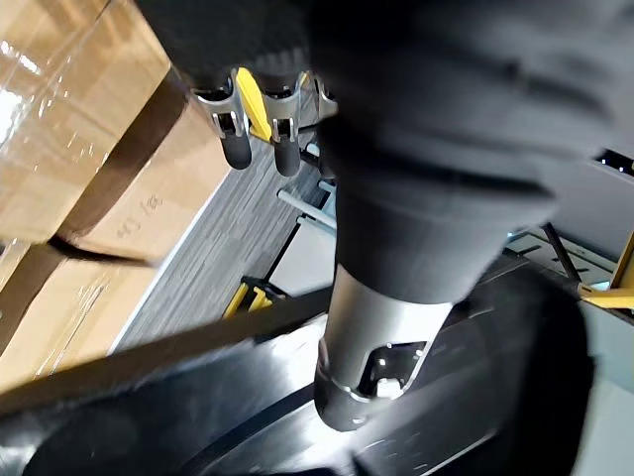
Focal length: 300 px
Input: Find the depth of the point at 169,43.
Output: 0.084 m.
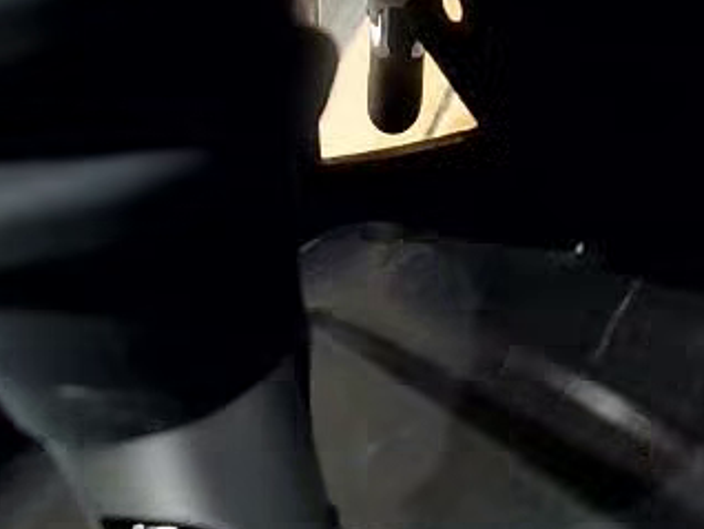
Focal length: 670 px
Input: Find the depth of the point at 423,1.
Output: 0.146 m.
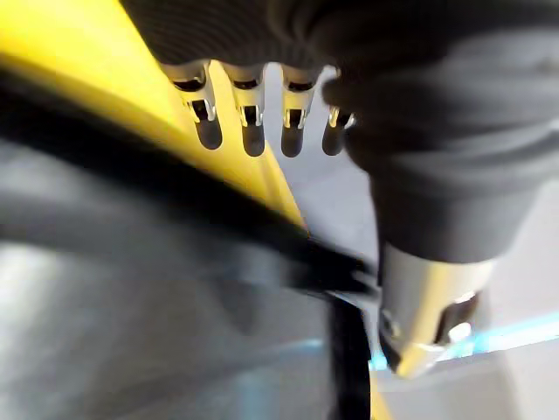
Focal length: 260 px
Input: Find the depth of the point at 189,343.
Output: 0.114 m.
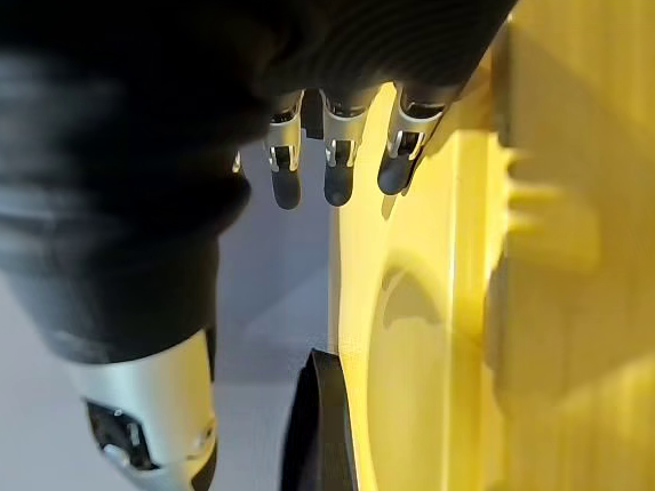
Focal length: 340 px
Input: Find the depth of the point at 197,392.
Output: 0.085 m.
